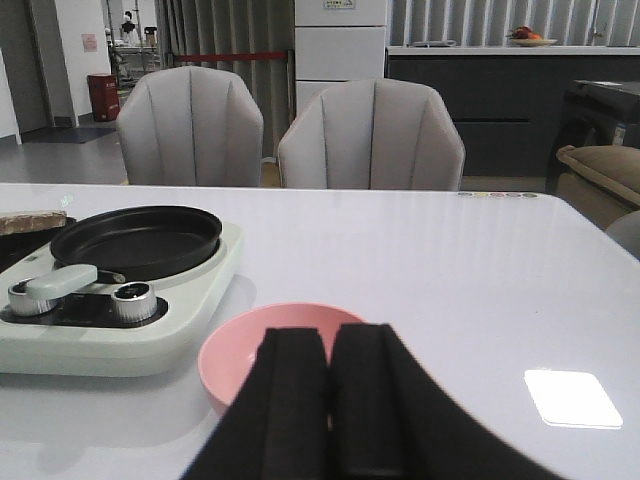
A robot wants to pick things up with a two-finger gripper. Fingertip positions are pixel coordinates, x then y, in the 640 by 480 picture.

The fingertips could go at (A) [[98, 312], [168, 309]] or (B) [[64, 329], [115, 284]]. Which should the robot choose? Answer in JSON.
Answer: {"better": "A", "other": "misses"}

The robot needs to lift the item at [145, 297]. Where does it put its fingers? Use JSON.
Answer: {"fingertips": [[97, 315], [170, 301]]}

